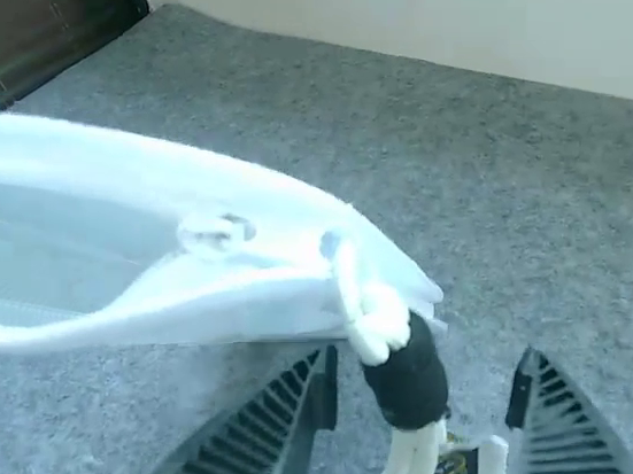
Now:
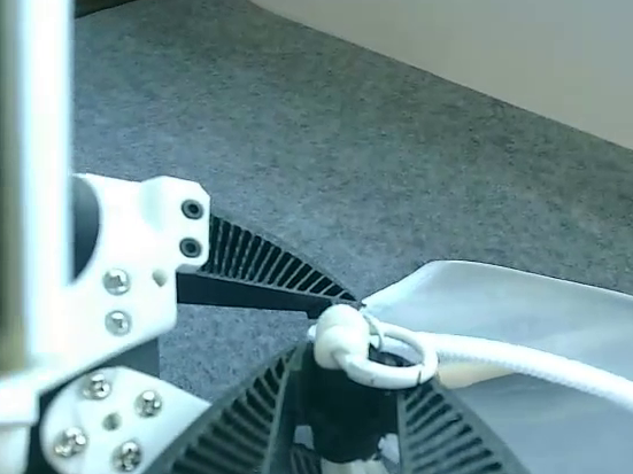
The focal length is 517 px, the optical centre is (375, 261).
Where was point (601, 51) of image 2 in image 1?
[621, 1]
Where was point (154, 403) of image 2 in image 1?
moved
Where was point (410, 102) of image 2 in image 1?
[408, 104]
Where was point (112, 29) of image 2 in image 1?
[80, 88]
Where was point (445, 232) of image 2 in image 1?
[473, 265]
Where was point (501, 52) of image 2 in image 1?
[501, 24]
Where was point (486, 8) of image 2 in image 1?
out of view
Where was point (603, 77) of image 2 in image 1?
[629, 31]
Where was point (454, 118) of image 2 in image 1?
[461, 114]
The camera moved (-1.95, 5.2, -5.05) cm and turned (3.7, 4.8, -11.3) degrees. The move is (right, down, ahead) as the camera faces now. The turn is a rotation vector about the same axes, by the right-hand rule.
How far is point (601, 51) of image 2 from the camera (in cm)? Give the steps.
In image 1: (621, 1)
Lens distortion: small
With the camera's turn undone = (621, 1) rotated by (-3.7, -4.8, 11.3) degrees = (604, 95)
Disparity in y = 95 - 51 = 44 px
Pixels from centre = 95 - 261 = -166 px
Depth = (focal length * move down - pixels from centre * move ahead) / disparity = (517 * 5.2 - (-166) * (-5.05)) / 44 = (2688.4 - 838.3) / 44 = 1850.1 / 44 = 42.0 cm
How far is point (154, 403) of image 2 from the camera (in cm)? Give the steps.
In image 1: it moved, so can't triangulate
Depth ~ 10.5 cm
